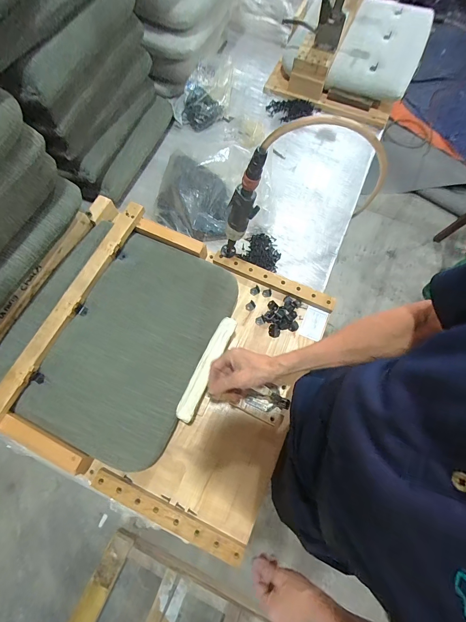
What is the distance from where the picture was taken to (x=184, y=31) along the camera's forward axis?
741 mm

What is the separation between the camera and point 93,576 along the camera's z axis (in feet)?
3.337

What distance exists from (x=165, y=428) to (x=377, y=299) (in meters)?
1.309

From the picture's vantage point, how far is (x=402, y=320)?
1.318 feet

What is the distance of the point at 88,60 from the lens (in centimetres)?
60.6

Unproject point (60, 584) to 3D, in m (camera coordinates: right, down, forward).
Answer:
(-0.639, 1.013, 1.099)

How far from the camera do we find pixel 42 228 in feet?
1.847

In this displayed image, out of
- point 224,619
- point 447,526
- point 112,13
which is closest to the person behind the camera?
point 447,526

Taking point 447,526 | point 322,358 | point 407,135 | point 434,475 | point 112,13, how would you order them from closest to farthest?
1. point 447,526
2. point 434,475
3. point 322,358
4. point 112,13
5. point 407,135

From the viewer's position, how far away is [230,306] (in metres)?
0.624

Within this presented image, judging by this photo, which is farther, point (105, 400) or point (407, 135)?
point (407, 135)

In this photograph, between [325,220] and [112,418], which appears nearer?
[112,418]

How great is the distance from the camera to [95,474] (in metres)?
0.547

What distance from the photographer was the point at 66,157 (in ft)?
2.155

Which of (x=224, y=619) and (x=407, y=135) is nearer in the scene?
(x=224, y=619)

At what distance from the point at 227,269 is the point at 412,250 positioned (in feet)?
4.564

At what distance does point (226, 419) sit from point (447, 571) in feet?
1.512

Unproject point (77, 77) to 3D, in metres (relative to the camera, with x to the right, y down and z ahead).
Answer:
(-0.314, -0.471, 0.599)

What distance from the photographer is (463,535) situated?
0.542 ft

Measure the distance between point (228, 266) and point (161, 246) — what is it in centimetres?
16.0

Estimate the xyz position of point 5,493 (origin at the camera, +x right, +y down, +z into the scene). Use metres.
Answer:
(-0.903, 0.721, 1.175)

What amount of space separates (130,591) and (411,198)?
224.6 centimetres

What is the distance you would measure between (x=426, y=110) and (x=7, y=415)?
8.413 ft
